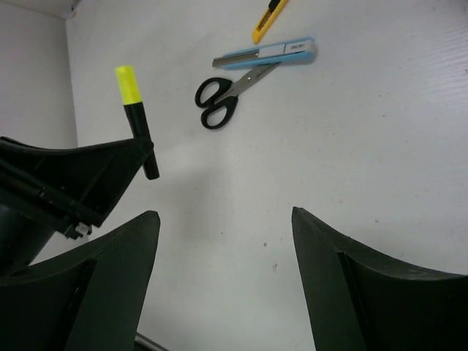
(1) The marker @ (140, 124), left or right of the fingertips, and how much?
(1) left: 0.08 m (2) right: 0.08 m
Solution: 1
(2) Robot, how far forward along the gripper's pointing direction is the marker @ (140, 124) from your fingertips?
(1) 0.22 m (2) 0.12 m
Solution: 2
